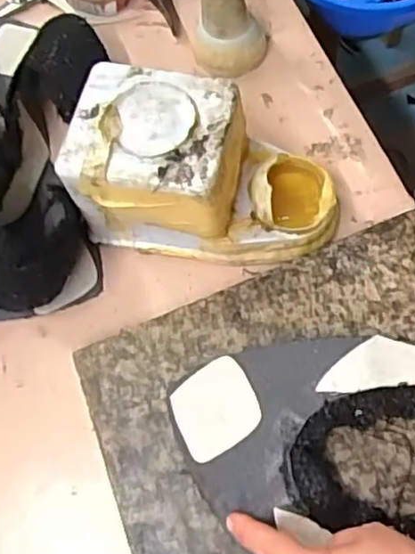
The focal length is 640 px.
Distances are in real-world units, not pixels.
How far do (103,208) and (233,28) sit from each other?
0.221 meters

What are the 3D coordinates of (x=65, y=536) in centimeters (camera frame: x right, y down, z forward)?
(-9.5, 17.8, 49.3)

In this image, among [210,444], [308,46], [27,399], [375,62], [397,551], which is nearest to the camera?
[397,551]

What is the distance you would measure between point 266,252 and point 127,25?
294mm

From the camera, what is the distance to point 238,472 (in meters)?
0.467

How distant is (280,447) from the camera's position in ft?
1.538

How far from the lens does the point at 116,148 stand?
1.502 ft

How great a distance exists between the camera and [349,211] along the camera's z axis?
1.807ft

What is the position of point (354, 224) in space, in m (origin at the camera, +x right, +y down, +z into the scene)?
(0.128, -0.045, 0.548)

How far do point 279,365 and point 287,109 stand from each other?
252 millimetres

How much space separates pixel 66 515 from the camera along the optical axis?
19.57 inches

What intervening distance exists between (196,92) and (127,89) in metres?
0.050

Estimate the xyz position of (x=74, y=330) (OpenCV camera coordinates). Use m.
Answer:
(-0.104, 0.041, 0.544)

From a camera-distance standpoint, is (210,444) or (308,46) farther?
(308,46)

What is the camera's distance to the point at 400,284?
0.505 metres

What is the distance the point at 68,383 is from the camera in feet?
1.735

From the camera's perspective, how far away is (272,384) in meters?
0.484

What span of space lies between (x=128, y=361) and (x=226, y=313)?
8.1cm

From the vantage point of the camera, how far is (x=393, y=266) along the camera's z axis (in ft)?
1.674

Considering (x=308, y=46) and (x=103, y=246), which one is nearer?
(x=103, y=246)

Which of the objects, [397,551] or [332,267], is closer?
[397,551]

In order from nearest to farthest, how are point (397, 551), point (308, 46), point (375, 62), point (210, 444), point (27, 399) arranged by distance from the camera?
point (397, 551) < point (210, 444) < point (27, 399) < point (308, 46) < point (375, 62)

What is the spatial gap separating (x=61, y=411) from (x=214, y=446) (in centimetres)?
12.6
